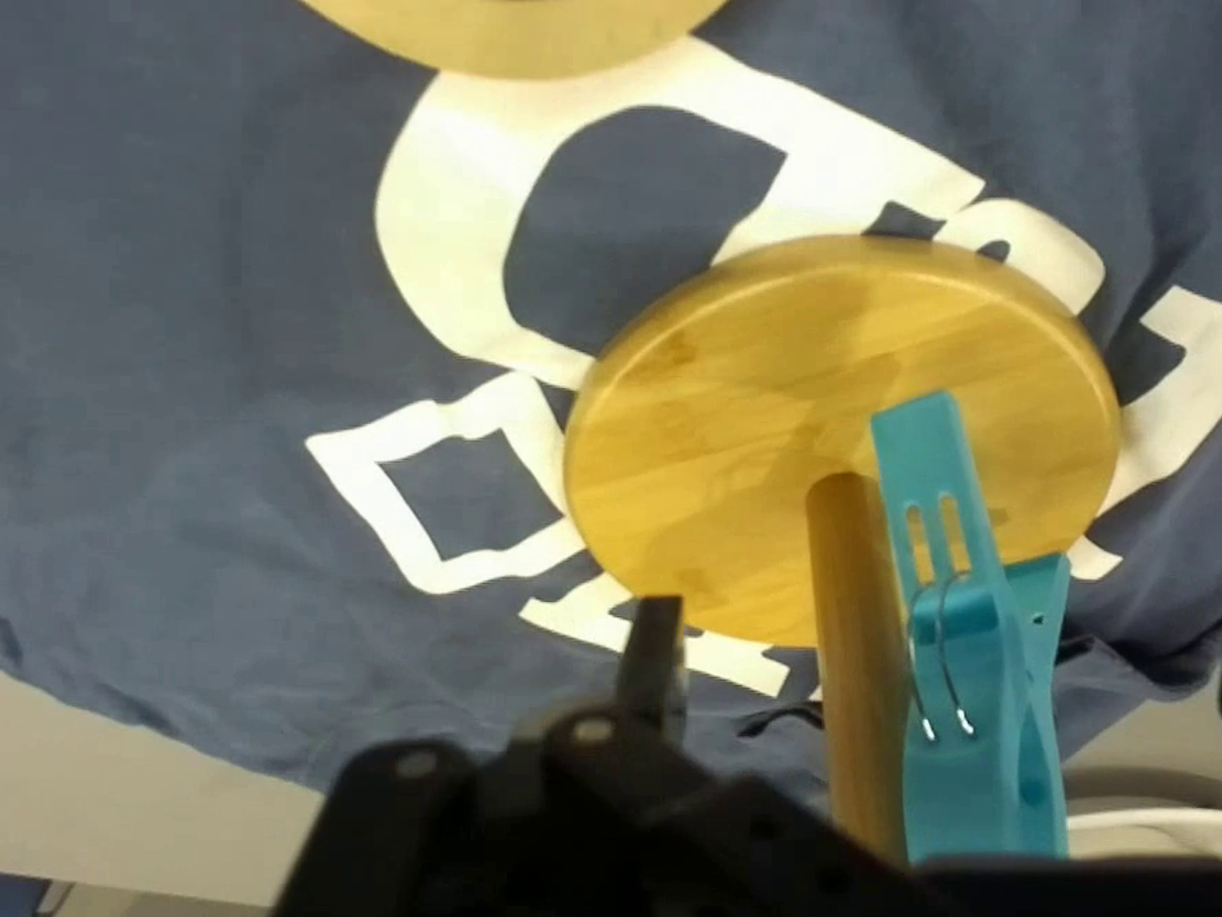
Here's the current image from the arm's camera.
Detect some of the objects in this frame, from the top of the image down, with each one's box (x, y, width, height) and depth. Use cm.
1. wooden paper towel holder: [565, 236, 553, 626], 28.6 cm
2. blue plastic clothespin: [873, 394, 196, 466], 21.0 cm

